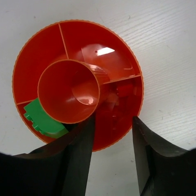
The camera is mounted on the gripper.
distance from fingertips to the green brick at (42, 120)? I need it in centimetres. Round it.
Approx. 7 cm
